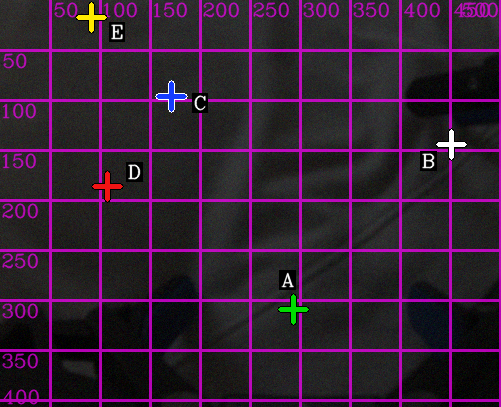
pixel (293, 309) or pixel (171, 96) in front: pixel (293, 309)
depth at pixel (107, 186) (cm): 16.1
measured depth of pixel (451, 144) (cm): 19.6
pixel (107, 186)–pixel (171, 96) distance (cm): 5.3
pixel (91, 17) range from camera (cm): 19.6
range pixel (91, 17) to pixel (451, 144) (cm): 21.1
